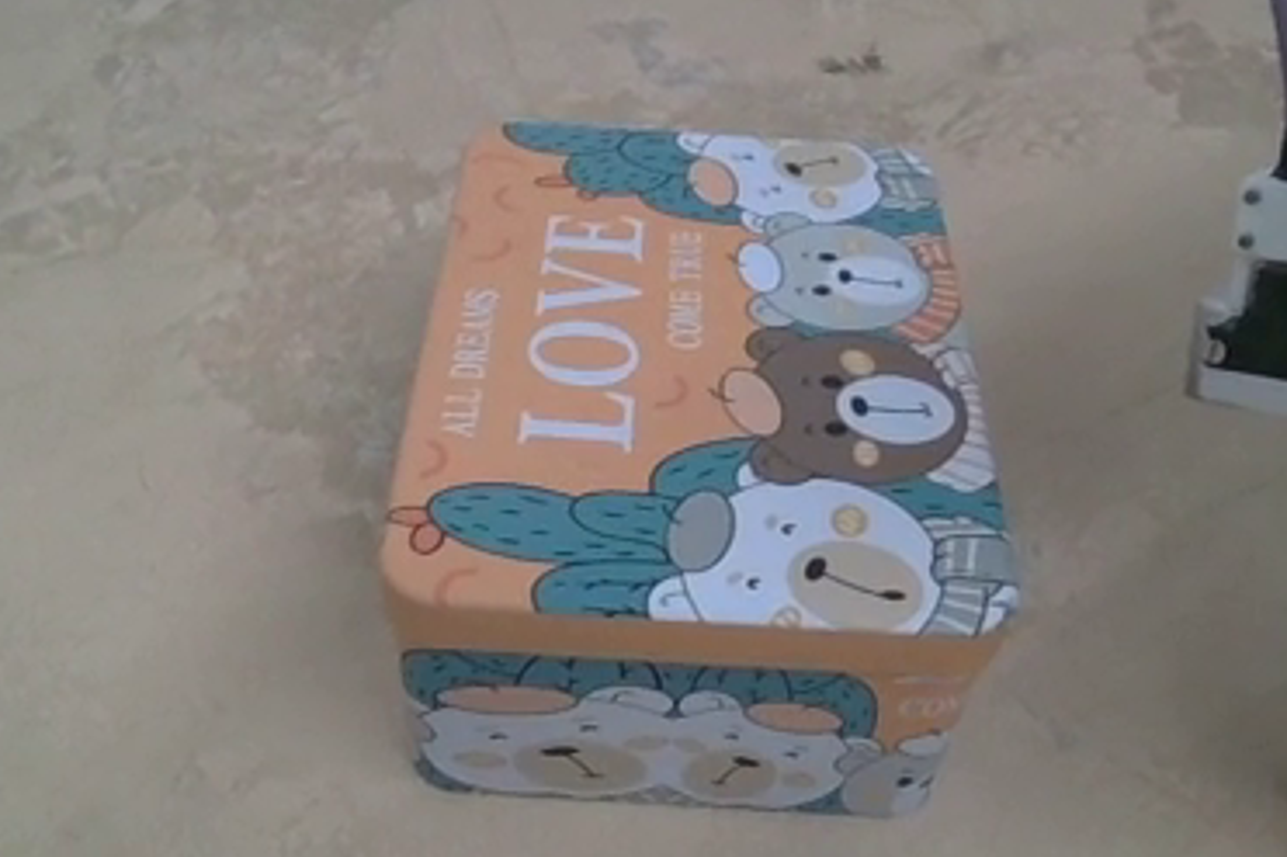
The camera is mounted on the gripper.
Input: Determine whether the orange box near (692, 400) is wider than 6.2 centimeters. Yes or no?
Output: Yes.
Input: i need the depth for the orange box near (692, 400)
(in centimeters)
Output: 30.5 centimeters.
